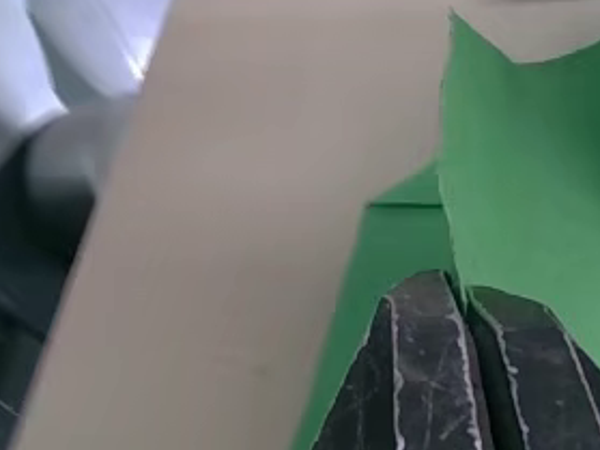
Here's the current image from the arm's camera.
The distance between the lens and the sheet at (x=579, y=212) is 14.5 cm.
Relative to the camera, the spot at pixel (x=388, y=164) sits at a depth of 18.3 cm.
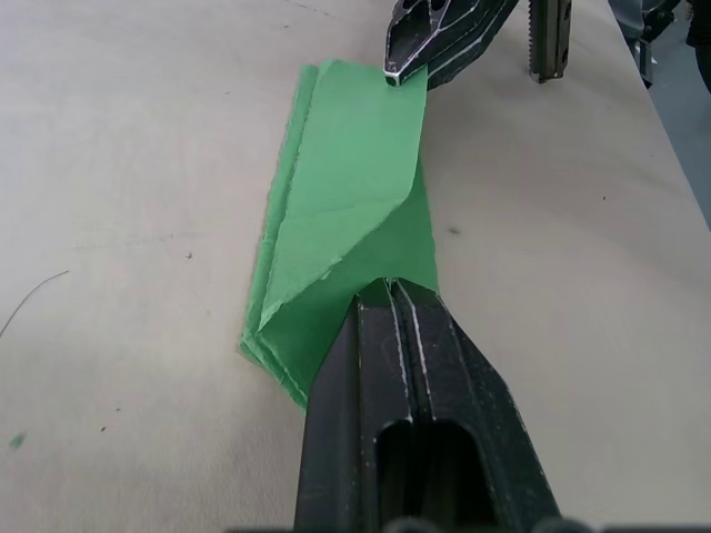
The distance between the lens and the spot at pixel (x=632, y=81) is 23.0 cm.
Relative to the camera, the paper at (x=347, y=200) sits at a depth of 11.3 cm.
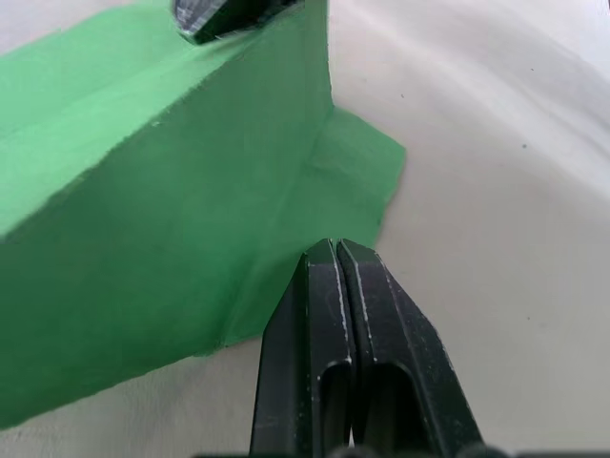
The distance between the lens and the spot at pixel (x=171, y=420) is 7.7 cm.
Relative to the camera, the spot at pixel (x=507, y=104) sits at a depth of 18.9 cm.
